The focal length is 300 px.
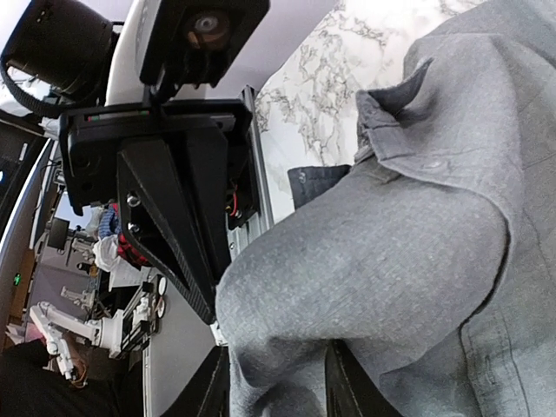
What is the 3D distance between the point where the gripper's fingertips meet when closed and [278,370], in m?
0.006

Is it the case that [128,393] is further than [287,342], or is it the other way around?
[128,393]

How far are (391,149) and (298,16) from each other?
45.2 centimetres

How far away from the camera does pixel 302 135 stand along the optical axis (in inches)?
14.42

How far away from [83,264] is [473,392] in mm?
3632

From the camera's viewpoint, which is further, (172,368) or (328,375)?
(172,368)

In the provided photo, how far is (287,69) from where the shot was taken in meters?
0.46

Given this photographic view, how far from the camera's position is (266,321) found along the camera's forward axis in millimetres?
86

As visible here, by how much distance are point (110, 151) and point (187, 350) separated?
442 millimetres

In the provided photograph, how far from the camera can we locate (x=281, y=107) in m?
0.44

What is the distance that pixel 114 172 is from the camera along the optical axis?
0.13m

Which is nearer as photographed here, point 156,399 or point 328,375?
point 328,375

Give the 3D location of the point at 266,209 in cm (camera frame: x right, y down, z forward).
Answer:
(-0.6, 0.5, 38.4)

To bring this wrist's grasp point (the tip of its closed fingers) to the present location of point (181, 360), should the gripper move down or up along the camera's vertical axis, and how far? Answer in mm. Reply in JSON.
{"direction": "down", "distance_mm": 222}

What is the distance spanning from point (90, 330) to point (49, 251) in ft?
8.95

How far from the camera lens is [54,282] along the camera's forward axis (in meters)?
2.71

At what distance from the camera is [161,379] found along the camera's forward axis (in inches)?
20.58

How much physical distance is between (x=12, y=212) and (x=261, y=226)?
15.149ft

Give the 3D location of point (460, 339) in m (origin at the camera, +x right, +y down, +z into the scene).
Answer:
(0.112, 0.078, 0.140)

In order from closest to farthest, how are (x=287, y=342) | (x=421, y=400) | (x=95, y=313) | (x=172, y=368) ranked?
(x=287, y=342)
(x=421, y=400)
(x=172, y=368)
(x=95, y=313)

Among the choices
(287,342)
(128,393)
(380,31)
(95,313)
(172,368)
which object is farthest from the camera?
(95,313)

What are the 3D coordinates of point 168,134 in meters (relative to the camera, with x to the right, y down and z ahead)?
(-0.045, -0.032, 0.124)

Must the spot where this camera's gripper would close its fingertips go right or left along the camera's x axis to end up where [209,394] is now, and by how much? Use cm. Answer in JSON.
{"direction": "left", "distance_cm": 1.7}

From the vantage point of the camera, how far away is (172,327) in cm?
53.8

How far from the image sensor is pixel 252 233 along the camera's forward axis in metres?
0.39

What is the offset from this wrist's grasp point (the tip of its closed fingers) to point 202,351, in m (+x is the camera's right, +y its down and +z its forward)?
(-0.105, 0.170, 0.320)
